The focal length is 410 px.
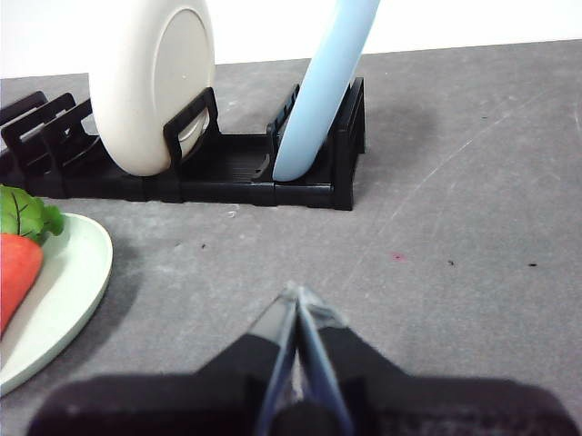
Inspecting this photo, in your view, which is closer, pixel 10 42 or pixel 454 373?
pixel 454 373

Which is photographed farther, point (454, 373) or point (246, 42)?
point (246, 42)

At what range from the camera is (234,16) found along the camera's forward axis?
0.72 meters

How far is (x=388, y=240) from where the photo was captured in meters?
0.33

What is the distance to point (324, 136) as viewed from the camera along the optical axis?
0.31 m

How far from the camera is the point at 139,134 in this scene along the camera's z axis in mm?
340

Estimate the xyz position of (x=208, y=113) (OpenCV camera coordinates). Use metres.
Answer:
(-0.097, -0.113, 0.445)

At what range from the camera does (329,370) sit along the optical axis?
81 mm

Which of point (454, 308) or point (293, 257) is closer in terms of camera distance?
point (454, 308)

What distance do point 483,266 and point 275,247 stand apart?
15.6 centimetres

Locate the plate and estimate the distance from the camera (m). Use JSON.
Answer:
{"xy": [64, 291], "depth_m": 0.320}

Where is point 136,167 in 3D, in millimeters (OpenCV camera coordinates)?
(-148, -45, 377)

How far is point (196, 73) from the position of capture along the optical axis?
15.89 inches

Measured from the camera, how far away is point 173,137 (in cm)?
37.6

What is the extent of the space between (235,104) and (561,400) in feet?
1.73

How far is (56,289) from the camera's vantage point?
1.060 ft

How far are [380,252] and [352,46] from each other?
5.89 inches
